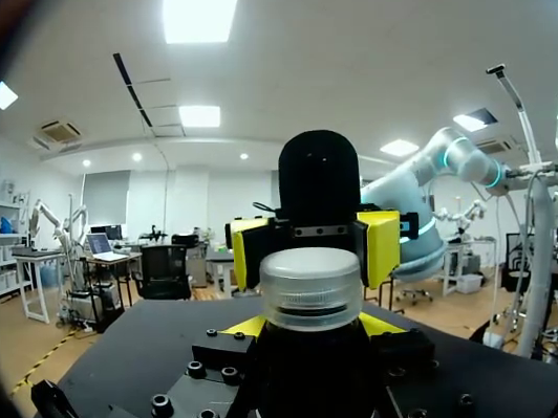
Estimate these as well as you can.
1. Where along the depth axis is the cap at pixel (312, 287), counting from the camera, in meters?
0.078 m
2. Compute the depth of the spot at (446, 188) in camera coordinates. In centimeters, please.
401.5 cm
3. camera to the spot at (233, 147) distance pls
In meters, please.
2.816 m
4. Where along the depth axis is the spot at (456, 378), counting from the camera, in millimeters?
159 mm
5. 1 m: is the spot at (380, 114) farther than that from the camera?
yep
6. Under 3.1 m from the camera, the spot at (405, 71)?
yep
